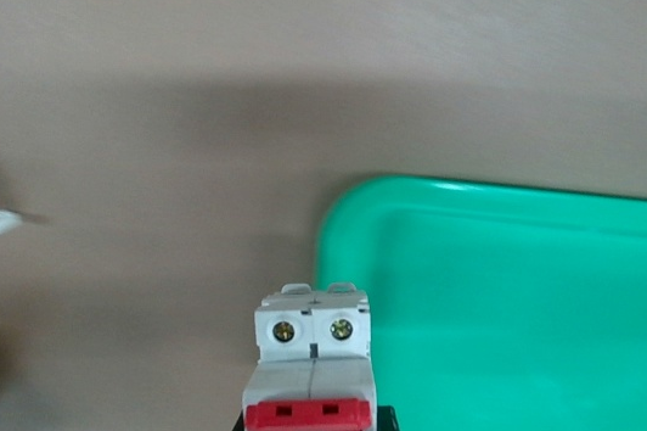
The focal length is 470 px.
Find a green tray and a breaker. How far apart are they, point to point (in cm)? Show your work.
Green tray: pixel (556, 326), depth ~ 26.1 cm
Breaker: pixel (310, 393), depth ~ 12.4 cm
Difference in the image plane ~ 12.5 cm
Depth difference = 26.1 - 12.4 = 13.7 cm
Straight-line distance = sqrt(difference in the image plane**2 + depth difference**2) = sqrt(12.5**2 + 13.7**2) = 18.5 cm
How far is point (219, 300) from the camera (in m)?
0.266
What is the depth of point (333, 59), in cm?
21.5
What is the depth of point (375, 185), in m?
0.227
